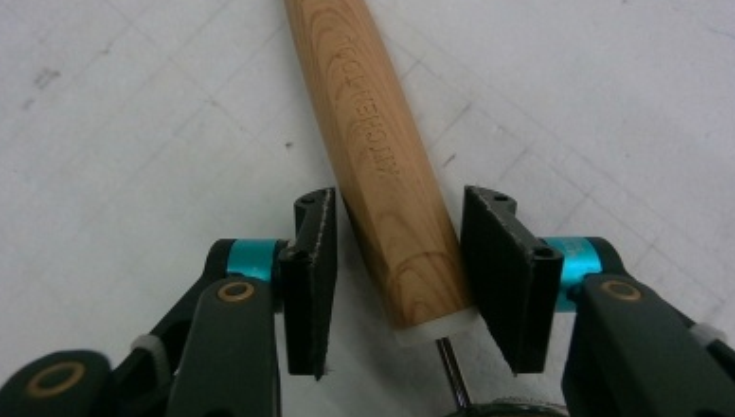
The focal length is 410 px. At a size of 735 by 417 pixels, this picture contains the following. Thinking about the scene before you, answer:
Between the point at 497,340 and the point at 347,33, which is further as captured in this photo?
the point at 347,33

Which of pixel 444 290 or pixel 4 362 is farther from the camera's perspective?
pixel 4 362

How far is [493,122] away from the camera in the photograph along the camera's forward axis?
0.113m

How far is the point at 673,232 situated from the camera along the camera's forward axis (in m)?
0.104

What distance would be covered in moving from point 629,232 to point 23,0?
0.644 ft

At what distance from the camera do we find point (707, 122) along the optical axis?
0.108 meters

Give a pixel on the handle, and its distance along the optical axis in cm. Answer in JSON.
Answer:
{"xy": [387, 160], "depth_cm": 10.1}

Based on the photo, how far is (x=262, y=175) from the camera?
0.377ft

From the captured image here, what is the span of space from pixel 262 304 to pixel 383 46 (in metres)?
0.081

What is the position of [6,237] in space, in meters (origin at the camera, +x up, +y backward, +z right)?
(-0.009, -0.118, -0.106)

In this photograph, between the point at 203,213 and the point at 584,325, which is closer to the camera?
the point at 584,325

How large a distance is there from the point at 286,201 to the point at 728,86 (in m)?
0.121

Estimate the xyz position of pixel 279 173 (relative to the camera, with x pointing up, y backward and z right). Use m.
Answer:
(0.010, -0.115, -0.025)

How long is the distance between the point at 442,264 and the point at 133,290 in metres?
0.085

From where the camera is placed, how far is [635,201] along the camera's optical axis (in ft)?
0.348

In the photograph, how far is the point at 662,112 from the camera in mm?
110

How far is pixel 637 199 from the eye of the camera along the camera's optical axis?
10.6 cm

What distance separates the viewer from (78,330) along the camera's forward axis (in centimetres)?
11.2
